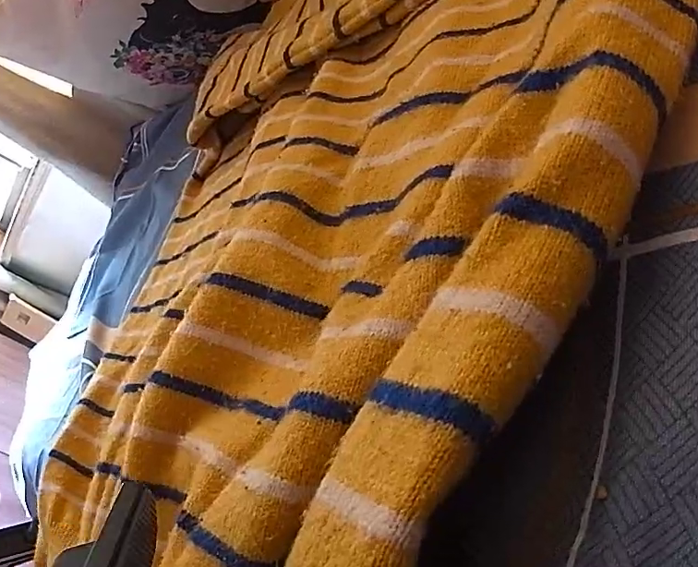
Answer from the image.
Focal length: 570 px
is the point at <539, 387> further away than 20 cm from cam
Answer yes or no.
No
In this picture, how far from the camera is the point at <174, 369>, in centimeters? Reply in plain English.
Its depth is about 20.0 cm.
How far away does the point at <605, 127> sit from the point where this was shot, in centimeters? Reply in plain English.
10.5 cm or so.
